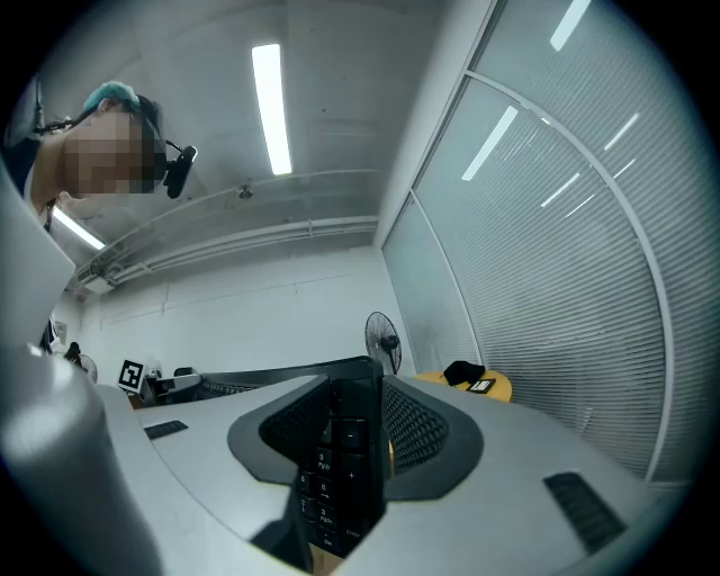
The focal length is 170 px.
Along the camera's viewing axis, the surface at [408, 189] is 57 in out.
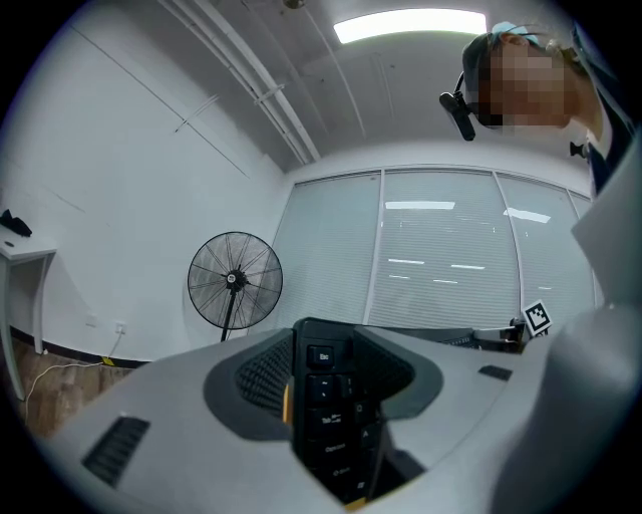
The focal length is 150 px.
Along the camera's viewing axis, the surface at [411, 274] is 37 in out.
